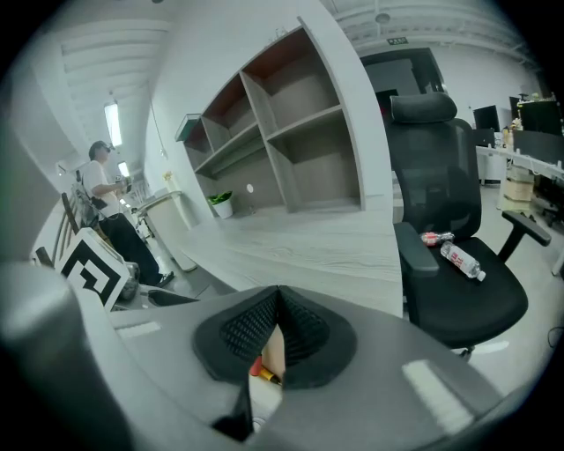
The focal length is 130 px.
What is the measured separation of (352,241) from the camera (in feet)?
0.804

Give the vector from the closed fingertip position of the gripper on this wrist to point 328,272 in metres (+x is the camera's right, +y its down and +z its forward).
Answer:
(0.083, 0.029, 0.094)

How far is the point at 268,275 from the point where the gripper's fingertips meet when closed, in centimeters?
14.1

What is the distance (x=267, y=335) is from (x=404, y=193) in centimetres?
72.7

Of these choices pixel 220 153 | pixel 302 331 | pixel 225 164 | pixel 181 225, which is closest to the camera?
pixel 302 331

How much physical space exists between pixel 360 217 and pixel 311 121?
29.6 cm

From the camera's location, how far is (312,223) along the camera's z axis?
1.236 ft

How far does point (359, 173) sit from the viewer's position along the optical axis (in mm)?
312

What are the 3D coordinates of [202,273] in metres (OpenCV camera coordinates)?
(-0.735, 0.492, 1.109)

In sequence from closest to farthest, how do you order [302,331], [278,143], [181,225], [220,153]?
[302,331]
[278,143]
[220,153]
[181,225]

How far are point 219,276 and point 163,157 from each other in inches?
74.59

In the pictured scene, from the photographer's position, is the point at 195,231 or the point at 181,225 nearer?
the point at 195,231

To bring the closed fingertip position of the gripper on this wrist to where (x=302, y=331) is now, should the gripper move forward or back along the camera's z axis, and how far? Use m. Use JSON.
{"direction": "back", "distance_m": 0.034}

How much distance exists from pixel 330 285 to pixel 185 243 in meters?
0.687

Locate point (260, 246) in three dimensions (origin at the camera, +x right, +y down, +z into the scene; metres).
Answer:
(-0.053, 0.066, 0.349)

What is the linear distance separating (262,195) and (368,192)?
509 millimetres

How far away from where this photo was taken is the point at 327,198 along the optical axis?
51.5 centimetres

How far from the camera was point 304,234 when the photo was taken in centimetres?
33.2

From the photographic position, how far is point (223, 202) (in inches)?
28.79

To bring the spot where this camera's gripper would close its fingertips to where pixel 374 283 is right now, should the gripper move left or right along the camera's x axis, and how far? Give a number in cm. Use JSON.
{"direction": "right", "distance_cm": 13.5}

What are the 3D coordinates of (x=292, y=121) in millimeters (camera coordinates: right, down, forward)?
(43, -373, 435)

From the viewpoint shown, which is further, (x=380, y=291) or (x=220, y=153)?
(x=220, y=153)

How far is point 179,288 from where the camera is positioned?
0.993 m

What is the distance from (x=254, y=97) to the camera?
35.5 centimetres

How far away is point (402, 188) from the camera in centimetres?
47.9

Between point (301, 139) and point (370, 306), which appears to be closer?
point (370, 306)

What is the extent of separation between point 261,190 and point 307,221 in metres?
0.396
